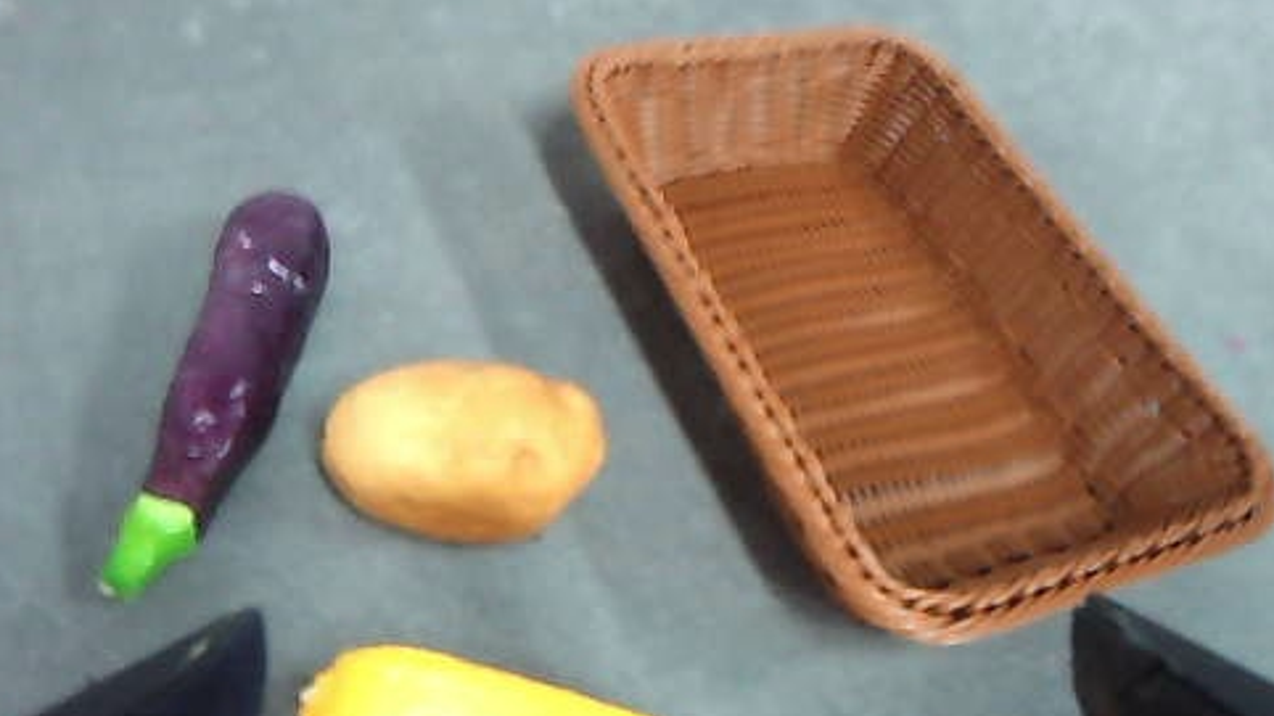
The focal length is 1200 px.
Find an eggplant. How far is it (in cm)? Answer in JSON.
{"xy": [239, 358], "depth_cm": 40.7}
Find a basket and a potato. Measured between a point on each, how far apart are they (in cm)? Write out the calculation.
Basket: at (989, 442), depth ≈ 51.2 cm
Potato: at (455, 450), depth ≈ 38.2 cm
Difference across the image ≈ 20.4 cm
Depth difference = 51.2 − 38.2 = 13.0 cm
Distance = √(difference across the image² + depth difference²) = √(20.4² + 13.0²) = 24.2 cm
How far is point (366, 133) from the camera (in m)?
0.546
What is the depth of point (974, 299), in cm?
56.0
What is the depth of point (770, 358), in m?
0.515
